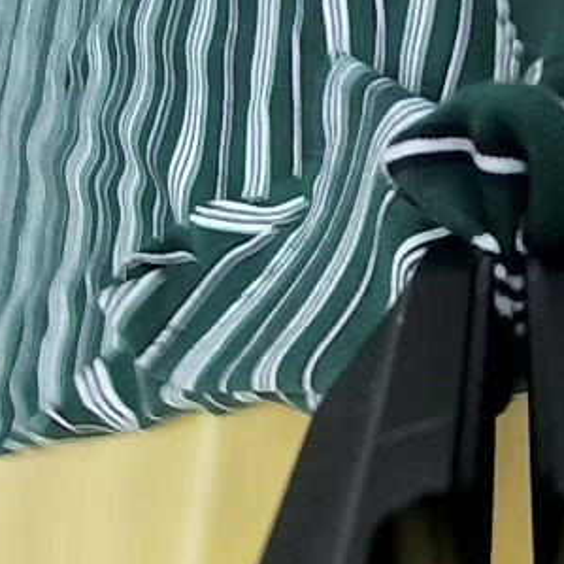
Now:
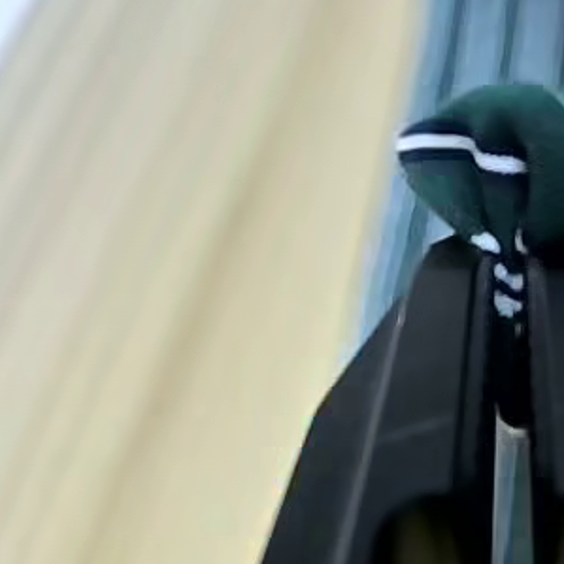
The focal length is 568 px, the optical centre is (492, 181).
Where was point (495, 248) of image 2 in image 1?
on the gripper
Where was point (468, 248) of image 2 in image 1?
on the gripper
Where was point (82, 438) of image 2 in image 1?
out of view
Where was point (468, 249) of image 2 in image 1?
on the gripper
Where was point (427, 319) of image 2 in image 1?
on the gripper
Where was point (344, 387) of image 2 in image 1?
on the gripper
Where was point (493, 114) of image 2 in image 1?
on the gripper
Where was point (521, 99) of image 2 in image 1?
on the gripper
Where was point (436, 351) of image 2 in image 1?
on the gripper
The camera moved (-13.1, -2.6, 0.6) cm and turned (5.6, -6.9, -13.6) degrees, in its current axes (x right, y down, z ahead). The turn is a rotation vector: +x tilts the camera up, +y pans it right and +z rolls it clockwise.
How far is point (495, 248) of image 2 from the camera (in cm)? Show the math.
Match in image 1: it moves with the camera, so can't triangulate
Estimated depth ≈ 8.1 cm
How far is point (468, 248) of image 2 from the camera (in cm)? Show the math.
Match in image 1: it moves with the camera, so can't triangulate
Estimated depth ≈ 8.0 cm
